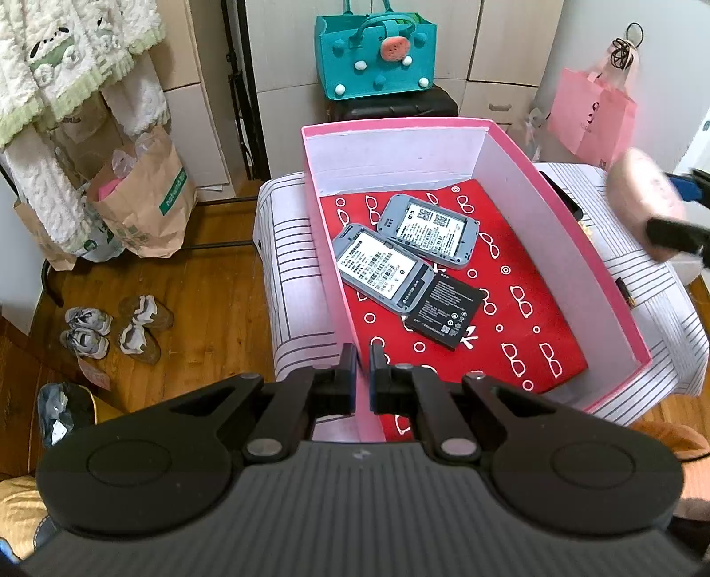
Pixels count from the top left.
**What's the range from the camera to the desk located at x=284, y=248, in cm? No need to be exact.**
Approximately 33 cm.

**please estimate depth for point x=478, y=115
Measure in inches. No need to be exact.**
Roughly 43 in from the viewpoint.

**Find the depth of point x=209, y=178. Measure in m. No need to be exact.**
I'd estimate 1.15 m.

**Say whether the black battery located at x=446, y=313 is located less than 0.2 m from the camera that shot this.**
No.

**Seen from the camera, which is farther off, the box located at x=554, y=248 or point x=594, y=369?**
The box located at x=554, y=248 is more distant.

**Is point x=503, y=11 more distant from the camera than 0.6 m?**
Yes.

